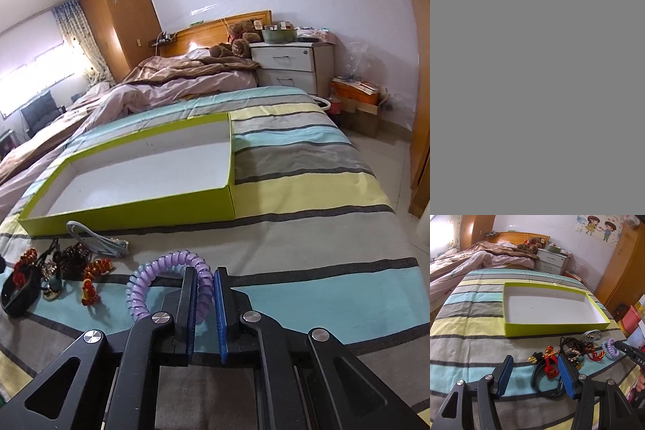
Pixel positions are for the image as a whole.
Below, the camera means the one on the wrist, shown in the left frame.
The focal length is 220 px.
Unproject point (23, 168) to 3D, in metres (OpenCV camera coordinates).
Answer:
(-0.810, -0.205, 0.662)

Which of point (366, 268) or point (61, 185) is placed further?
point (61, 185)

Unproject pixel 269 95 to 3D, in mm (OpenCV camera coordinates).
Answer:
(109, -234, 380)

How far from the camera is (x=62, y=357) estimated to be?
0.048m

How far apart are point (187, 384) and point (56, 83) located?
330.7 centimetres

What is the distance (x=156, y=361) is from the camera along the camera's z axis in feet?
0.195

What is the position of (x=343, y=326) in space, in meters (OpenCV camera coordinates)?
(0.074, 0.062, 0.098)

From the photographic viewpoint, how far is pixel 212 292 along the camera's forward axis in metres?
0.119

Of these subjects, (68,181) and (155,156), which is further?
(68,181)

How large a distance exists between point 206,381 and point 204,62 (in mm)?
1572

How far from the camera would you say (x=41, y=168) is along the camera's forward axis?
0.610 meters

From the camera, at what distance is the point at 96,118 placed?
28.06 inches

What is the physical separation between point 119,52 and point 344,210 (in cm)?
272.5

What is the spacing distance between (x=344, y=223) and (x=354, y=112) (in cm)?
136.1

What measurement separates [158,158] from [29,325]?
0.809 ft

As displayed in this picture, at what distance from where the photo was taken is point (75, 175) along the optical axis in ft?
1.039

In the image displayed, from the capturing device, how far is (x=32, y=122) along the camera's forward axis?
5.973 feet

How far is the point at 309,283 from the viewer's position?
12.4 centimetres

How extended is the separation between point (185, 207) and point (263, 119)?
21.2cm

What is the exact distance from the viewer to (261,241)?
0.155 m

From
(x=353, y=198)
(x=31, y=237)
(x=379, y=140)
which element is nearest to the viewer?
(x=353, y=198)

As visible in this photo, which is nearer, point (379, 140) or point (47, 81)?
point (379, 140)

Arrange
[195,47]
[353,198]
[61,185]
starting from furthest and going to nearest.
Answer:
[195,47] → [61,185] → [353,198]
